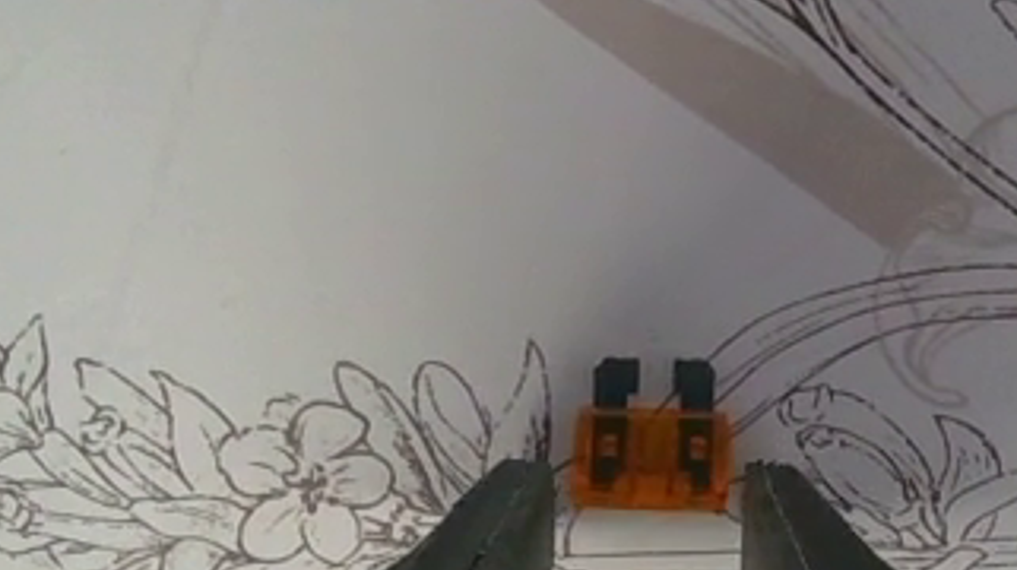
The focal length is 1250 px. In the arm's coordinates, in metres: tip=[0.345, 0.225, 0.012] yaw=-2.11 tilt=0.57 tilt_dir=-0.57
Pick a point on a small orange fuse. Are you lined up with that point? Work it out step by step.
Small orange fuse: at (641, 457)
Spot straight below the gripper: (615, 490)
Gap right in the picture ≈ 0.003 m
Gap up in the picture ≈ 0.005 m
Picture right, in the arm's axes = (cos(yaw), sin(yaw)) = (cos(-2.11), sin(-2.11)) = (-0.513, -0.858)
Picture up, in the arm's axes = (-sin(yaw), cos(yaw)) = (0.858, -0.513)
Move = gap right × picture right + gap up × picture up = 0.003 × (-0.513, -0.858) + 0.005 × (0.858, -0.513) = (0.003, -0.005) m
Target = tip + move = (0.345, 0.225) + (0.003, -0.005) = (0.348, 0.220) m
Length of the move = √(0.003² + (-0.005)²) = 0.006 m
Lined up (within 0.02 m)? 0.006 < 0.02, so yes
